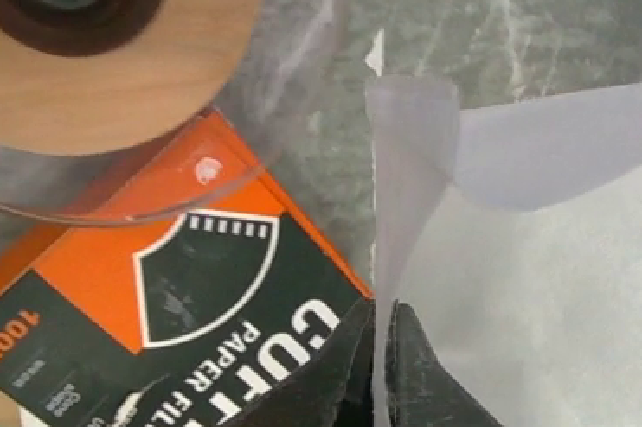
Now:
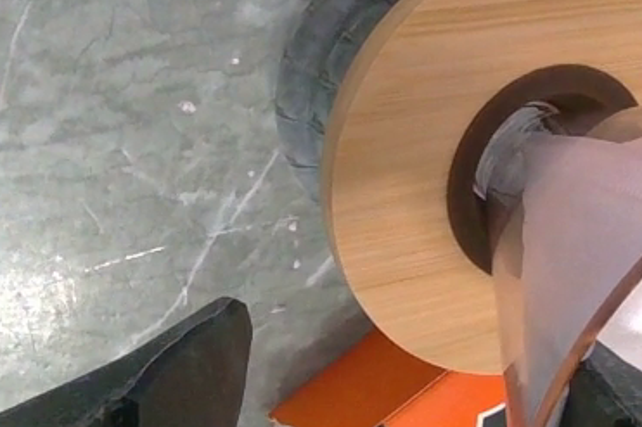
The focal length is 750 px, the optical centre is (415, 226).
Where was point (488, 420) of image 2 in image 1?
[146, 261]
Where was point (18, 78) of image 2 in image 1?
out of view
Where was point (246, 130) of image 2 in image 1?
out of view
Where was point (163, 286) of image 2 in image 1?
out of view
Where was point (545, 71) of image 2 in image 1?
out of view
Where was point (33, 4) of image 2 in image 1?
out of view
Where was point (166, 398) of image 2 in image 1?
on the gripper
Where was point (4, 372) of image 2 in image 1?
out of view
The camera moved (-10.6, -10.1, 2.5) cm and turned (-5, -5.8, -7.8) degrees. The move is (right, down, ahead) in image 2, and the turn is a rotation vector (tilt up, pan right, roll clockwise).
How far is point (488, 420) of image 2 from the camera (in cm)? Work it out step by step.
Match in image 1: (146, 261)
Lens distortion: small
With the camera's turn undone = (146, 261) rotated by (5, 5.8, 7.8) degrees = (231, 165)
Disparity in x = 231 − 488 = -257 px
Pixels from centre = 231 − 415 = -184 px
Depth = (focal length × move right − pixels from centre × move ahead) / disparity = (750 × (-10.6) − (-184) × 2.5) / (-257) = (-7950 − (-460)) / (-257) = -7490 / (-257) = 29.1 cm
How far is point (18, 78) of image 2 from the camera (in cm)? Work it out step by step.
Match in image 1: out of view, so can't triangulate
Estimated depth ≈ 23.7 cm
